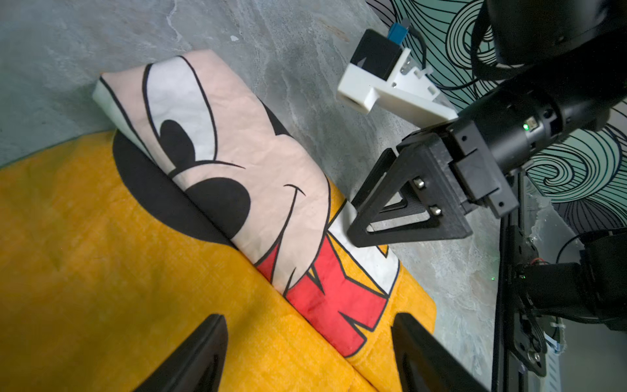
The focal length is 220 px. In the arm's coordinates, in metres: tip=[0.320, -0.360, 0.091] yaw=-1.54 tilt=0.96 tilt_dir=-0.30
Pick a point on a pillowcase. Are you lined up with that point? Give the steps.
Pillowcase: pixel (102, 271)
Spot straight below the gripper: (270, 314)
Offset right in the picture: about -0.095 m
Offset up in the picture: about 0.022 m
Picture right, in the arm's axes = (cos(yaw), sin(yaw)) = (cos(-1.54), sin(-1.54)) = (0.031, -1.000)
Picture up, in the arm's axes = (-sin(yaw), cos(yaw)) = (1.000, 0.031)
Move = offset right * picture right + offset up * picture up = -0.095 * (0.031, -1.000) + 0.022 * (1.000, 0.031) = (0.019, 0.096) m
Goal = tip + move = (0.320, -0.360) + (0.019, 0.096) = (0.339, -0.264) m
Distance to move = sqrt(0.019^2 + 0.096^2) = 0.098 m
Lined up (within 0.02 m)? 0.098 >= 0.02, so no
